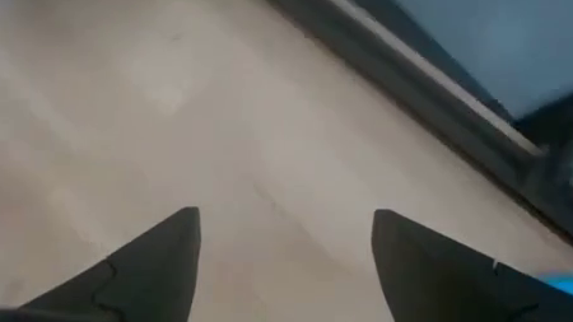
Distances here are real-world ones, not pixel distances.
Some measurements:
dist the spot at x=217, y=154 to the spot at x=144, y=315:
20.1 cm
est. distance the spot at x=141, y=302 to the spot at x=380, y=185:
21.3 cm
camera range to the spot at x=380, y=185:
25.9 cm
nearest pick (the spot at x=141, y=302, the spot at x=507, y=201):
the spot at x=141, y=302
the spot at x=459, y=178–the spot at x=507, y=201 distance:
3.1 cm
